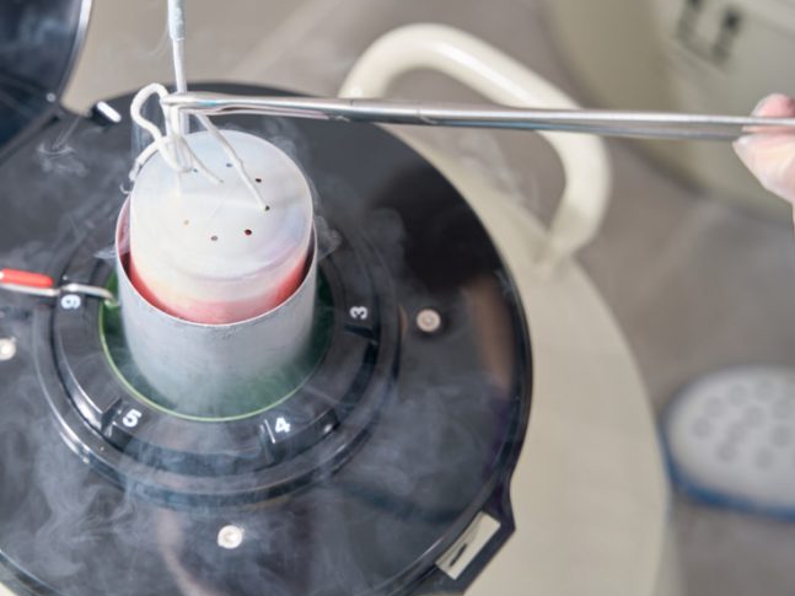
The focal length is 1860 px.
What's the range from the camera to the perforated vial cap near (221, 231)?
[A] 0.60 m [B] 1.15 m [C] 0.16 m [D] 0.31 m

A

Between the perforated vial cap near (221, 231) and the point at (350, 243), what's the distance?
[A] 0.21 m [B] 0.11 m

B

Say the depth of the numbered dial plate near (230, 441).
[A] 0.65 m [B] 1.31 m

A

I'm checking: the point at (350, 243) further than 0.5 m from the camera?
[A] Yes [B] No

A

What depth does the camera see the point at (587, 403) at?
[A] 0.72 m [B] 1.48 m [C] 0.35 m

A

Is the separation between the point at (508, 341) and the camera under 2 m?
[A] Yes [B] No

A

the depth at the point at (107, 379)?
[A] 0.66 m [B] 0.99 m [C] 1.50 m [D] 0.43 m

A

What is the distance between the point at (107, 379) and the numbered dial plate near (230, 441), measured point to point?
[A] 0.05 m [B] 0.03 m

A

